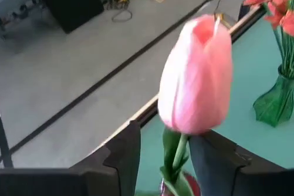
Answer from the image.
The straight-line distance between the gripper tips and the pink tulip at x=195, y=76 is 0.045 metres.
